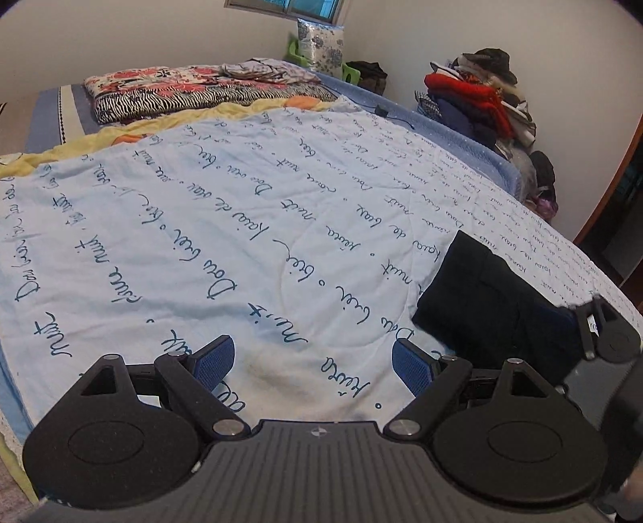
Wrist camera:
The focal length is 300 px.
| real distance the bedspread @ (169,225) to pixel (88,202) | 4 in. |
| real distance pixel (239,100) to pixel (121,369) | 34 in. |
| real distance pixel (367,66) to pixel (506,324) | 114 in. |
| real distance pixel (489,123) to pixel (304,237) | 76 in. |
